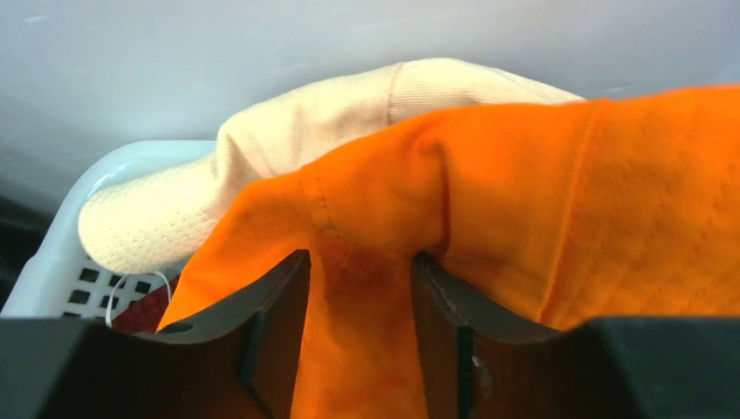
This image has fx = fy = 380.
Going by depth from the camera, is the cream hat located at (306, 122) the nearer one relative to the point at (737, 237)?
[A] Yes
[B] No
B

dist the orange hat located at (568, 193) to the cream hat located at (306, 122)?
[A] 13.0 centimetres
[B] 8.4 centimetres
B

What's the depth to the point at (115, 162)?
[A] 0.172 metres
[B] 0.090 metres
A

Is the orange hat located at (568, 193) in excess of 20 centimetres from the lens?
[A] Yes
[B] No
B

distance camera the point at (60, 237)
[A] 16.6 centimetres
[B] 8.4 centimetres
A

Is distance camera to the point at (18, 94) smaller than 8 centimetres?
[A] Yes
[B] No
B

